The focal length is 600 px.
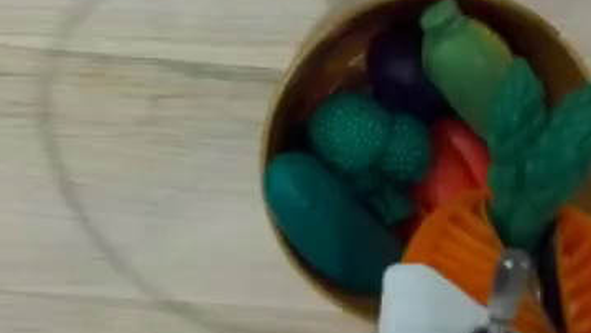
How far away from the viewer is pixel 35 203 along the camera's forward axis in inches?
14.08

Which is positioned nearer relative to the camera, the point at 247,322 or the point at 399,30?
the point at 399,30

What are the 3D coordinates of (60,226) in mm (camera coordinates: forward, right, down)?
(358, -133, 35)

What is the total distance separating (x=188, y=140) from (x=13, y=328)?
15.3 cm

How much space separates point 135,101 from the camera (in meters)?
0.35

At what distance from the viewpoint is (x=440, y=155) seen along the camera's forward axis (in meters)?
0.27

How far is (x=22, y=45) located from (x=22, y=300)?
145 millimetres

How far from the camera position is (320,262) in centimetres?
24.1

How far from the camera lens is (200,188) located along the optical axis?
1.146 feet

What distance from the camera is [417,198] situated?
10.74 inches

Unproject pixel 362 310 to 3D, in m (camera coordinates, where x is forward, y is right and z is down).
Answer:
(0.249, 0.029, 0.061)

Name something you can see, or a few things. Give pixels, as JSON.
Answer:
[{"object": "dark green knobbly toy vegetable", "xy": [542, 157]}]

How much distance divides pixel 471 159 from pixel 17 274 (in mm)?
266

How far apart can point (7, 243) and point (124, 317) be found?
0.08m

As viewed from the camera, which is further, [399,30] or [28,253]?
[28,253]

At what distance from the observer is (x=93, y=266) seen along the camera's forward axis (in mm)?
359

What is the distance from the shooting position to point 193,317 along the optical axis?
35.9 centimetres
